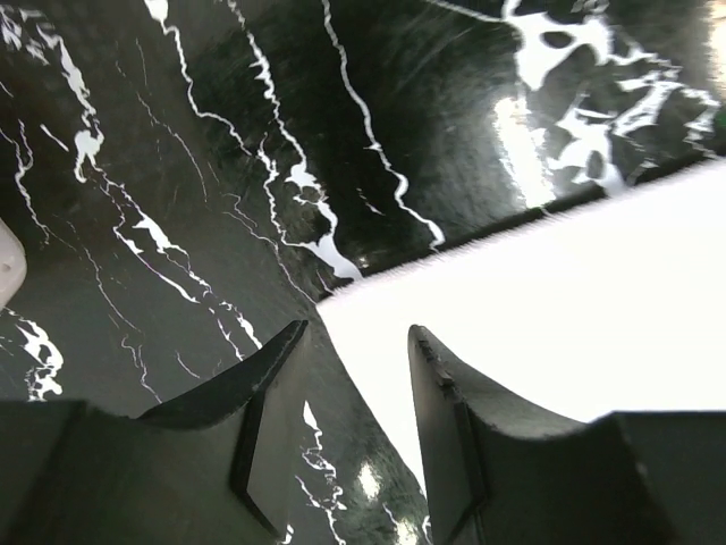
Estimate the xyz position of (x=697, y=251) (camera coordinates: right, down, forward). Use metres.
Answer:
(0.122, -0.009, 0.160)

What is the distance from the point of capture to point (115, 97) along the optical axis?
0.154m

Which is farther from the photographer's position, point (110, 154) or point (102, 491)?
point (110, 154)

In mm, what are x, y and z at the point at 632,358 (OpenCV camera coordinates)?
(111, 34, 182)

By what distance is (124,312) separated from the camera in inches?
7.65

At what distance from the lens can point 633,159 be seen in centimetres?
14.8

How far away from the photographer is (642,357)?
0.181 metres

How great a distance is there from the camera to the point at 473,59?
13.9 centimetres

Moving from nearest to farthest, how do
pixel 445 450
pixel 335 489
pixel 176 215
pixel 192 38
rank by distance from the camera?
pixel 445 450 → pixel 192 38 → pixel 176 215 → pixel 335 489

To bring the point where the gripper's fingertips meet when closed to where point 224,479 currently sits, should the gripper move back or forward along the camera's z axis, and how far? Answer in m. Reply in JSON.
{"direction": "back", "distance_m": 0.090}

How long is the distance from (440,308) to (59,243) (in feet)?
0.524

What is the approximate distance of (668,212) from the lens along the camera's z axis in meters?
0.155

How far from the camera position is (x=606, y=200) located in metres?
0.155

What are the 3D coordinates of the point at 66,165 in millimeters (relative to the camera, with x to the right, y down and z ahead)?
(-114, -42, 167)

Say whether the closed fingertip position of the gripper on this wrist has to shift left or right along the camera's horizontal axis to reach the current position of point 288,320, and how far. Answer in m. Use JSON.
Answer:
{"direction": "left", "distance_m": 0.030}

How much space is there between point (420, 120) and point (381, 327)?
83 mm

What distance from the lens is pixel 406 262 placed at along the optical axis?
17.2cm

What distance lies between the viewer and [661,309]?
0.171 m

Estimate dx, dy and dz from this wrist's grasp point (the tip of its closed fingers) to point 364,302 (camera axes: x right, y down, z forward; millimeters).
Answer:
(2, -9, 32)

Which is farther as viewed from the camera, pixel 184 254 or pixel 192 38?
pixel 184 254

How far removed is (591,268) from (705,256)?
0.040 metres

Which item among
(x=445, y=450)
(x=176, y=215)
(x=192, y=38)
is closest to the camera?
(x=445, y=450)

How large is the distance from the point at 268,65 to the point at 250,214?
53 millimetres

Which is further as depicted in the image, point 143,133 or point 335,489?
point 335,489

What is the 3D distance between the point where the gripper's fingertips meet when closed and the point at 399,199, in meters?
0.051

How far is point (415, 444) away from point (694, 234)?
14.6 centimetres

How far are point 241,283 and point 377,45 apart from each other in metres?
0.103
